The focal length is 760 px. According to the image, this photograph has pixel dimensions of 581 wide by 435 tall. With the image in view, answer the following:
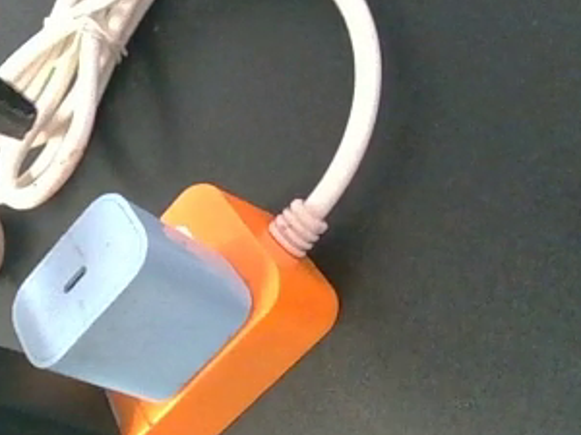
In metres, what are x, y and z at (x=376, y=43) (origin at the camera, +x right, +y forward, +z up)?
(0.023, 0.223, 0.048)

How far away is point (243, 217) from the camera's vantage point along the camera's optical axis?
0.680 feet

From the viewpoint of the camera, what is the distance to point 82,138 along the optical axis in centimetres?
25.3

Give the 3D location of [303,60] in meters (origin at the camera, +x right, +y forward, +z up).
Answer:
(0.003, 0.250, 0.049)

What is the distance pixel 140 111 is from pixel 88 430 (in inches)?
5.29

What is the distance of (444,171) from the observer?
0.697 ft

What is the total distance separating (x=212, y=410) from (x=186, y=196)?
0.202 feet

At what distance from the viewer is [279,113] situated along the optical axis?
24.9 cm

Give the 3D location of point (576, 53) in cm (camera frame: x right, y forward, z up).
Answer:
(6.8, 20.4, 3.9)

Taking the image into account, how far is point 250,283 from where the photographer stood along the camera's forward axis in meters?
0.197

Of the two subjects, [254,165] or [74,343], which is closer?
[74,343]

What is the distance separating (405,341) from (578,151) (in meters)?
0.061

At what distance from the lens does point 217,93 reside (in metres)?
0.266

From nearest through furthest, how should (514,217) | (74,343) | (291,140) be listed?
(74,343) < (514,217) < (291,140)

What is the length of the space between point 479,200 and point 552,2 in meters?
0.053

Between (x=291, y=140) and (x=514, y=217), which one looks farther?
(x=291, y=140)

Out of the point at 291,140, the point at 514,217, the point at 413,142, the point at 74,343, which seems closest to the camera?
the point at 74,343

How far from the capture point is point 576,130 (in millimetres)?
198

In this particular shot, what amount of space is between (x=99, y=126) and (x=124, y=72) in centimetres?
2.3

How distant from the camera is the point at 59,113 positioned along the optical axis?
0.285 metres

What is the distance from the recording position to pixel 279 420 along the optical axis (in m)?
0.215

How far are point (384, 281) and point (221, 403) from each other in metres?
0.056

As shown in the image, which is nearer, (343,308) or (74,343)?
(74,343)
